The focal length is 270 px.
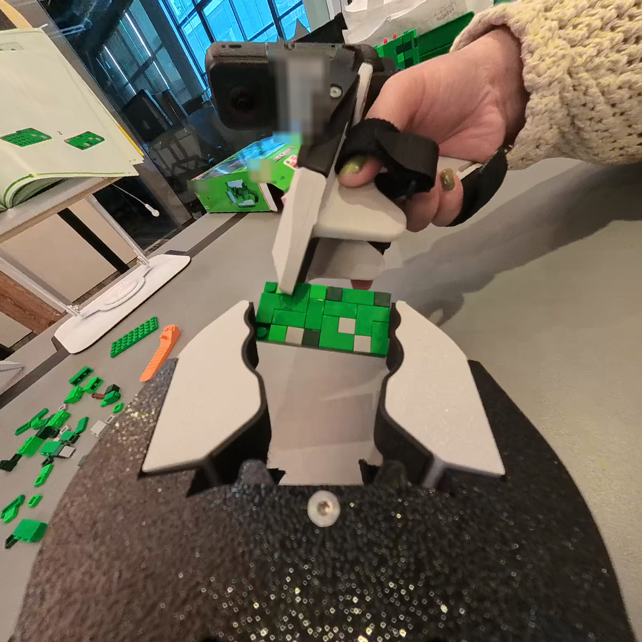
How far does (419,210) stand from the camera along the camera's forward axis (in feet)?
0.514

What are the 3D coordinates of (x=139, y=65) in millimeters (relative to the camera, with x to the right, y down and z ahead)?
(-2849, -4008, 4223)

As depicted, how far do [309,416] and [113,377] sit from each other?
0.262m

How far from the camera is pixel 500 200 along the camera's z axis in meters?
0.275

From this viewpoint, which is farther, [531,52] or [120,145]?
[120,145]

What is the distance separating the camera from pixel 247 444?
6.9 centimetres

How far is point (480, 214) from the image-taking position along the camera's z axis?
0.271 metres

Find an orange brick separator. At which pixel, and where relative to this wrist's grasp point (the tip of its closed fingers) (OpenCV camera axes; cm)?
[159,350], offset (-18.0, 4.2, 15.6)

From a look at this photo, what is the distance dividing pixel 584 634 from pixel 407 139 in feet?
0.514

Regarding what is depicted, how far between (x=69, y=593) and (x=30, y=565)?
0.794 ft

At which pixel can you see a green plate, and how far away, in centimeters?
(133, 337), 35.0 centimeters

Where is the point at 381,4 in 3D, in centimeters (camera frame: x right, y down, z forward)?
(9.8, -51.2, 43.6)

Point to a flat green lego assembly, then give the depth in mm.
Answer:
(323, 323), 130 mm

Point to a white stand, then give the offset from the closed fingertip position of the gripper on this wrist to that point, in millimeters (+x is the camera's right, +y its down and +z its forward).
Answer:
[121, 299], offset (-332, -27, 304)

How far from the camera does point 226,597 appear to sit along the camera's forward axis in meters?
0.040

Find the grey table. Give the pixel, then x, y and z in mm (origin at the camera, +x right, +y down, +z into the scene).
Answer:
(538,330), at (137, 6, 169)

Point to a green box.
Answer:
[243, 187]

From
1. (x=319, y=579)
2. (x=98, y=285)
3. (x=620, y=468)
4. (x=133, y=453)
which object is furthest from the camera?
(x=98, y=285)

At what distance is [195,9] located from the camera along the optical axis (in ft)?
13.290

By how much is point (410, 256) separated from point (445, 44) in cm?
44.0

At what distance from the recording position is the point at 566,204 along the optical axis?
23.7 centimetres

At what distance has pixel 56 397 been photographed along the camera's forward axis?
0.321 meters

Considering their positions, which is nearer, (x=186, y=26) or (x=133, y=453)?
(x=133, y=453)
